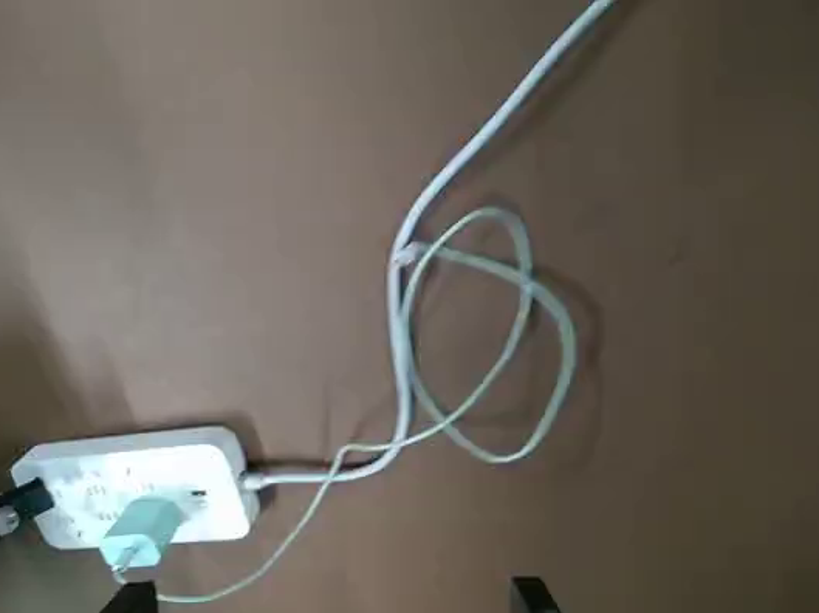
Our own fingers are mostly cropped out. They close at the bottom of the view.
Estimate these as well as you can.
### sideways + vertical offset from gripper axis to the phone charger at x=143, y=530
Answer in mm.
156 to the left; 87 down

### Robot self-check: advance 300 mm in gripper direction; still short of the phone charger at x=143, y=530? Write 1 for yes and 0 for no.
0

